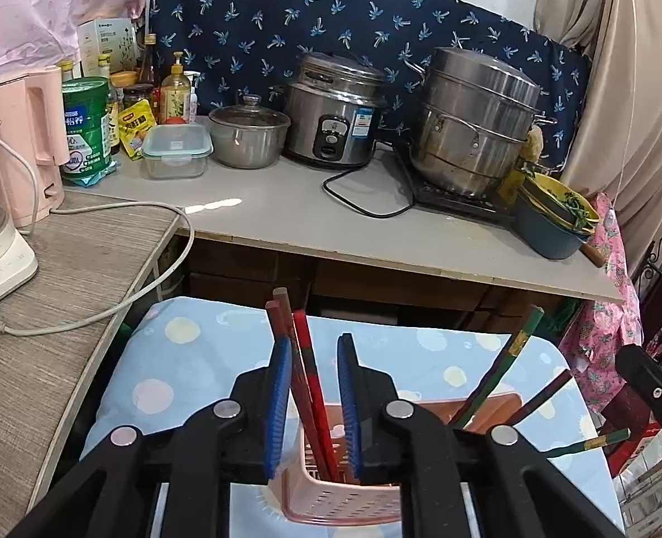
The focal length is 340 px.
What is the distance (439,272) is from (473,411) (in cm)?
37.7

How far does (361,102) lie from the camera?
705 mm

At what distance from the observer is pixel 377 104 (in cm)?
73.9

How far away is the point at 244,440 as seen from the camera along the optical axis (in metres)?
0.071

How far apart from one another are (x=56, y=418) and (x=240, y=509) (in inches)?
7.53

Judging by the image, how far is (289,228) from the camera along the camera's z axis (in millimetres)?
581

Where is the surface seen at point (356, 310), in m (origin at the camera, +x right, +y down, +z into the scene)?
(0.062, 0.099, 0.816)

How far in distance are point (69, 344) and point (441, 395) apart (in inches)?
17.53

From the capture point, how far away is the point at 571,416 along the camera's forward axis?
1.304 ft

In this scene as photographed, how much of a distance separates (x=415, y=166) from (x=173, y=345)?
0.660 m

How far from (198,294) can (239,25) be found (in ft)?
2.539

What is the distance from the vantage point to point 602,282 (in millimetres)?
705

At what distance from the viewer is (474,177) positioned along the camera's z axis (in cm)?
71.2

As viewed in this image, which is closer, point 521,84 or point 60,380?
point 60,380

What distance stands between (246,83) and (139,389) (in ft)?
3.067

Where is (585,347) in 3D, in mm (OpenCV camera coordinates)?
(748, 239, 786)

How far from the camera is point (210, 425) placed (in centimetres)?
7.1

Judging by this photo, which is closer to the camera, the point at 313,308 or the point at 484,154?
the point at 484,154

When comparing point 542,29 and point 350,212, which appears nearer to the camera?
point 350,212

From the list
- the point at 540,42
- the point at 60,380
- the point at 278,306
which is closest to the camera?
the point at 278,306

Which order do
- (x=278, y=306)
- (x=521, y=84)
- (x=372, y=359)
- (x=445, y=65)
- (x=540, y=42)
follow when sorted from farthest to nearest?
(x=540, y=42)
(x=445, y=65)
(x=521, y=84)
(x=372, y=359)
(x=278, y=306)

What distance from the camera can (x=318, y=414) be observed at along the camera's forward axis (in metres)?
0.204

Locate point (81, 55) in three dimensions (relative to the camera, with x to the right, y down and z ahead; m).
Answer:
(-0.634, -0.543, 0.575)
